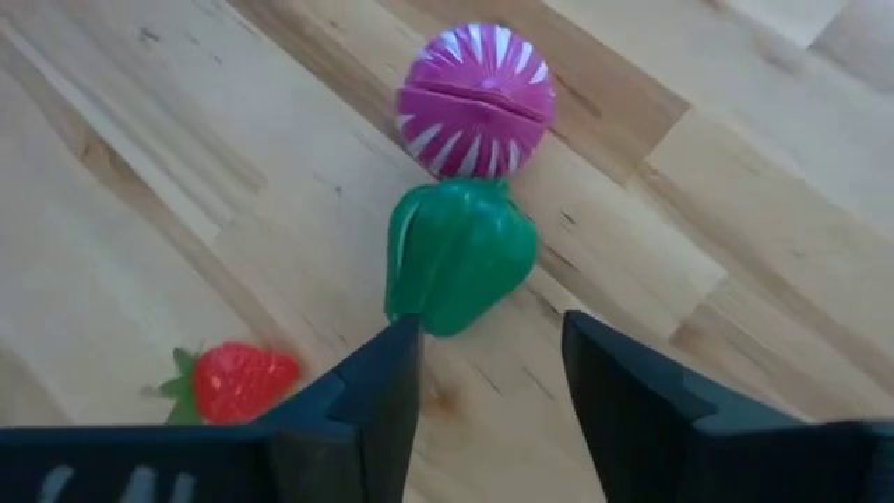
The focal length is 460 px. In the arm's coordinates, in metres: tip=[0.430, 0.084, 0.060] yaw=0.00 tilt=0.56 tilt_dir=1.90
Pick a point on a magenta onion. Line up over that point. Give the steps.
Magenta onion: pixel (475, 102)
Going straight down, the gripper lands at: (519, 333)
Error right in the image ~ -0.010 m
Error up in the image ~ 0.071 m
Image right, in the arm's axes = (cos(yaw), sin(yaw)) = (cos(0.00), sin(0.00)) = (1.000, 0.000)
Image up, in the arm's axes = (-sin(yaw), cos(yaw)) = (0.000, 1.000)
Move = error right * image right + error up * image up = -0.010 * (1.000, 0.000) + 0.071 * (0.000, 1.000) = (-0.010, 0.071) m
Target = tip + move = (0.430, 0.084) + (-0.010, 0.071) = (0.420, 0.155) m
Length of the move = sqrt((-0.010)**2 + 0.071**2) = 0.072 m
Lined up before the move (within 0.02 m)? 0.072 >= 0.02, so no
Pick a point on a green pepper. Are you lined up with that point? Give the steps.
Green pepper: pixel (461, 259)
Going straight down, the gripper lands at: (519, 333)
Error right in the image ~ -0.015 m
Error up in the image ~ 0.022 m
Image right, in the arm's axes = (cos(yaw), sin(yaw)) = (cos(0.00), sin(0.00)) = (1.000, 0.000)
Image up, in the arm's axes = (-sin(yaw), cos(yaw)) = (0.000, 1.000)
Move = error right * image right + error up * image up = -0.015 * (1.000, 0.000) + 0.022 * (0.000, 1.000) = (-0.015, 0.022) m
Target = tip + move = (0.430, 0.084) + (-0.015, 0.022) = (0.415, 0.106) m
Length of the move = sqrt((-0.015)**2 + 0.022**2) = 0.027 m
Lined up (within 0.02 m)? 0.027 >= 0.02, so no
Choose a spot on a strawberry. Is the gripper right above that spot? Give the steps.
Strawberry: pixel (246, 380)
Going straight down, the gripper lands at: (519, 333)
Error right in the image ~ -0.096 m
Error up in the image ~ -0.018 m
Image right, in the arm's axes = (cos(yaw), sin(yaw)) = (cos(0.00), sin(0.00)) = (1.000, 0.000)
Image up, in the arm's axes = (-sin(yaw), cos(yaw)) = (0.000, 1.000)
Move = error right * image right + error up * image up = -0.096 * (1.000, 0.000) + (-0.018) * (0.000, 1.000) = (-0.096, -0.018) m
Target = tip + move = (0.430, 0.084) + (-0.096, -0.018) = (0.334, 0.066) m
Length of the move = sqrt((-0.096)**2 + (-0.018)**2) = 0.098 m
Lined up (within 0.02 m)? 0.098 >= 0.02, so no
